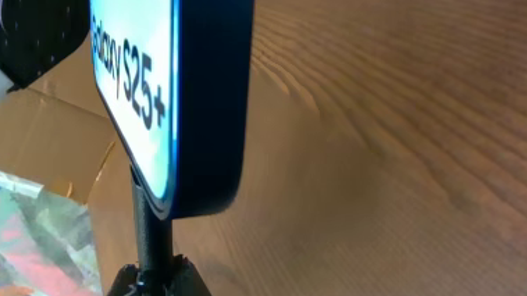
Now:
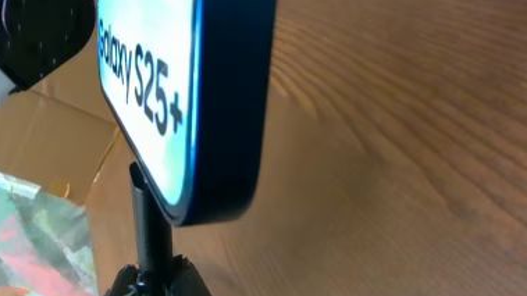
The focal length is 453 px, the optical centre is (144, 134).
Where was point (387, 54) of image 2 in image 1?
[387, 48]
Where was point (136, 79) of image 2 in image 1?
[125, 74]
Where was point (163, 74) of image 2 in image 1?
[147, 68]
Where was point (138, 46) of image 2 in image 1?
[125, 41]
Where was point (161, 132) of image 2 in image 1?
[148, 126]
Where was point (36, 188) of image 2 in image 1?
[39, 187]
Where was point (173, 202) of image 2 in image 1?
[159, 195]
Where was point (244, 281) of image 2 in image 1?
[246, 277]
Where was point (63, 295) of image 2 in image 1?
[67, 293]
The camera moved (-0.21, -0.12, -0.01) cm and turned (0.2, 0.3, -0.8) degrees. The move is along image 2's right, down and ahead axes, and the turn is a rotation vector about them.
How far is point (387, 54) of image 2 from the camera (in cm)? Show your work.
Match in image 1: (387, 48)
Lens distortion: small
With the camera's turn undone = (387, 48) rotated by (-0.2, -0.3, 0.8) degrees = (385, 53)
Shift in x = 385 - 387 = -2 px, too small to triangulate
Depth ≈ 40.1 cm
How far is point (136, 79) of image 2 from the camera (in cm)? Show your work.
Match in image 1: (125, 74)
Lens distortion: small
With the camera's turn undone = (125, 74) rotated by (-0.2, -0.3, 0.8) degrees = (123, 75)
Shift in x = 123 - 136 = -13 px
Pixels from centre = 123 - 144 = -21 px
Depth = (focal length * move right - pixels from centre * move ahead) / shift = (453 * (-0.21) - (-21) * (-0.01)) / (-13) = (-95.13 - 0.21) / (-13) = -95.34 / (-13) = 7.3 cm
